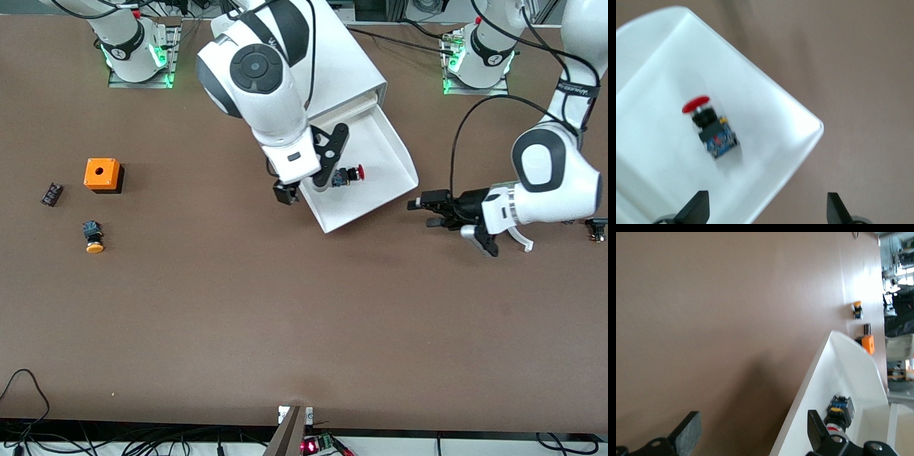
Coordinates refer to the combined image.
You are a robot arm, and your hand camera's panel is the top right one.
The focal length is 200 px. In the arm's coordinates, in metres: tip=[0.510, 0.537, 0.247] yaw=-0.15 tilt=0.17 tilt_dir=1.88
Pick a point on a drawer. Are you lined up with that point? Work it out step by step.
Drawer: at (662, 66)
Spot straight below the gripper: (779, 173)
Error right in the picture: about -0.167 m
Error up in the picture: about 0.149 m
Picture right, in the arm's axes = (cos(yaw), sin(yaw)) = (cos(-0.15), sin(-0.15)) = (0.989, -0.149)
Picture up, in the arm's axes = (-sin(yaw), cos(yaw)) = (0.149, 0.989)
Move = error right * picture right + error up * picture up = -0.167 * (0.989, -0.149) + 0.149 * (0.149, 0.989) = (-0.143, 0.172) m
New position = tip + move = (0.510, 0.537) + (-0.143, 0.172) = (0.367, 0.709) m
Distance to move = sqrt((-0.143)^2 + 0.172^2) = 0.224 m
Lined up (within 0.02 m)? 0.224 >= 0.02, so no
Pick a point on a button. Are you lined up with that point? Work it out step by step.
Button: at (710, 128)
Spot straight below the gripper: (779, 173)
Error right in the picture: about -0.086 m
Error up in the picture: about 0.058 m
Picture right, in the arm's axes = (cos(yaw), sin(yaw)) = (cos(-0.15), sin(-0.15)) = (0.989, -0.149)
Picture up, in the arm's axes = (-sin(yaw), cos(yaw)) = (0.149, 0.989)
Move = error right * picture right + error up * picture up = -0.086 * (0.989, -0.149) + 0.058 * (0.149, 0.989) = (-0.076, 0.070) m
New position = tip + move = (0.510, 0.537) + (-0.076, 0.070) = (0.434, 0.607) m
Distance to move = sqrt((-0.076)^2 + 0.070^2) = 0.103 m
Lined up (within 0.02 m)? 0.103 >= 0.02, so no
